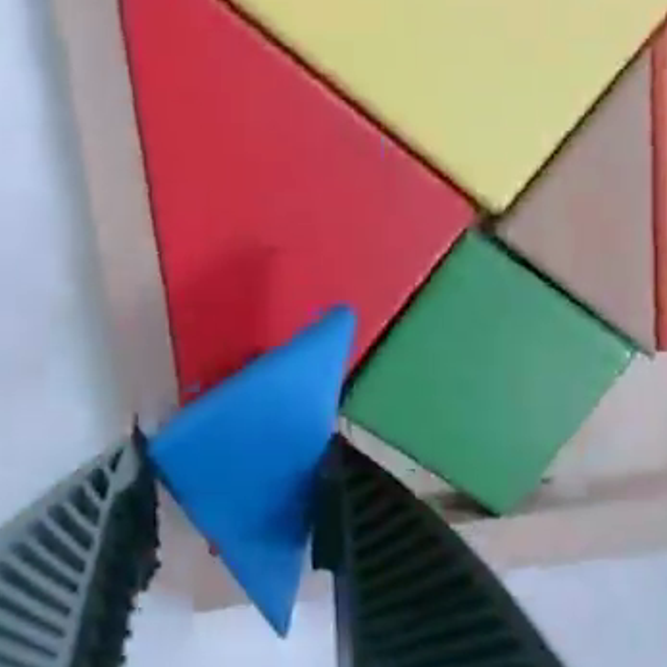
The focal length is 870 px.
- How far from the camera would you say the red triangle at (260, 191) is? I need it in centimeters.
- 13.1 centimeters
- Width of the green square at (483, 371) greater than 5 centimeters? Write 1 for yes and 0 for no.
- 0
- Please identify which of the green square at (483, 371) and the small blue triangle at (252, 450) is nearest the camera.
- the small blue triangle
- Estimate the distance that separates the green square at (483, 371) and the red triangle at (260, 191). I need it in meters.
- 0.046 meters
